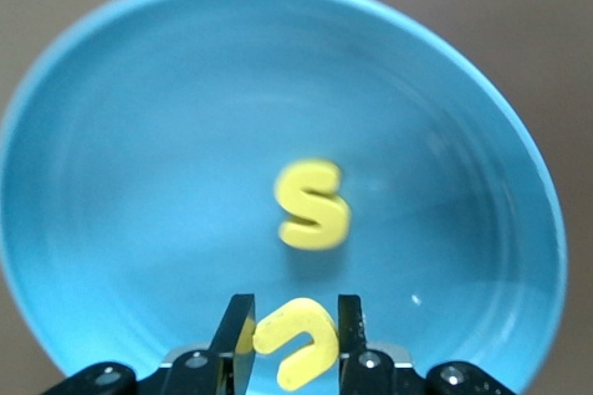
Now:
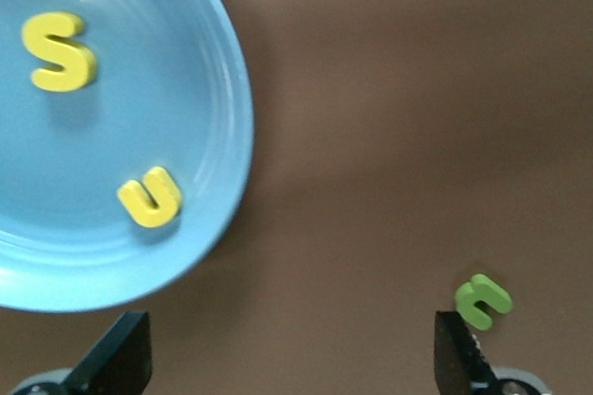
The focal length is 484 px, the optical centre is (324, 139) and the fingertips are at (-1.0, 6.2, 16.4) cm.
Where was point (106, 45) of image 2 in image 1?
[366, 198]
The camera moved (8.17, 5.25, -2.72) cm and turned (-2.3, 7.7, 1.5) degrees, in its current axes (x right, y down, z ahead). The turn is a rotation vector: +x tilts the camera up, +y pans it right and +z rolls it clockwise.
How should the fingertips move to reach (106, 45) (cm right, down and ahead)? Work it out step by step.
Match in image 1: (366, 198)
Lens distortion: small
Without the rotation = (366, 198) rotated by (2.3, -7.7, -1.5) degrees = (302, 178)
Disparity in x = 302 - 106 = 196 px
Pixels from centre = 302 - 324 = -22 px
Depth = (focal length × move right - pixels from centre × move ahead) / disparity = (484 × 8.17 - (-22) × (-2.72)) / 196 = (3954.28 - 59.84) / 196 = 3894.44 / 196 = 19.9 cm
Right of the camera = (x - centre x) × depth / focal length = (106 - 324) × 19.9 / 484 = -9.0 cm
Down from the camera = (y - centre y) × depth / focal length = (45 - 139) × 19.9 / 484 = -3.9 cm
From the fingertips = (right, down, depth) - fingertips = (-9.0, -3.9, 19.9) - (-1.0, 6.2, 16.4) = (-8.0, -10.1, 3.5) cm
Between the fingers? no
